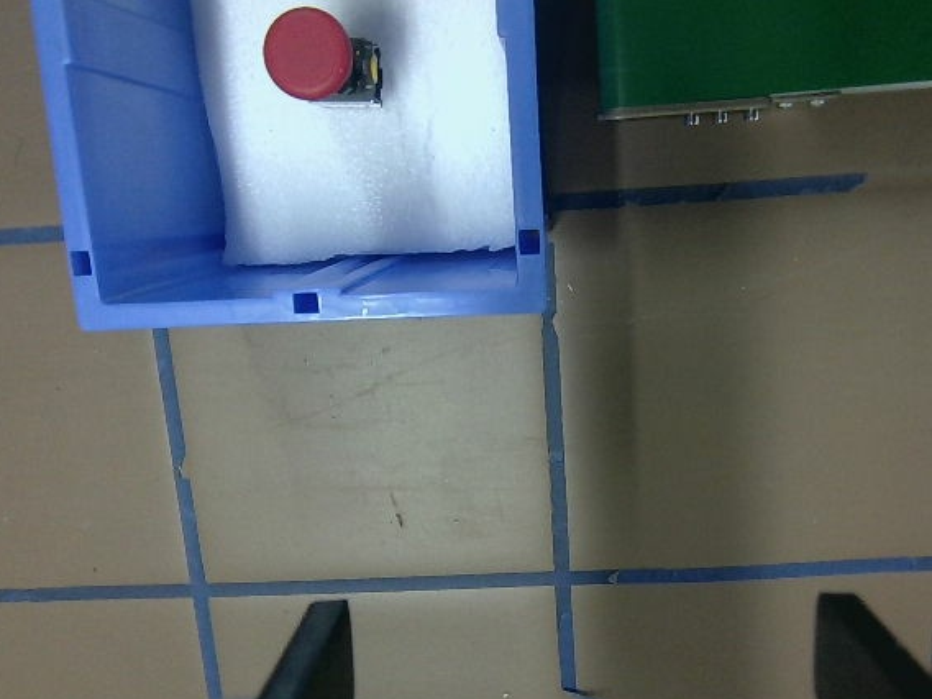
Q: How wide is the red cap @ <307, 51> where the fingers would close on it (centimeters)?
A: 3.8 cm
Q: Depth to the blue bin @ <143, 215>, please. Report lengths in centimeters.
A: 36.0 cm
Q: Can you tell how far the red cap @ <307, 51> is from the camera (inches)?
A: 12.9 in
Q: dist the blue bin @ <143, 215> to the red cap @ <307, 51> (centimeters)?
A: 11.3 cm
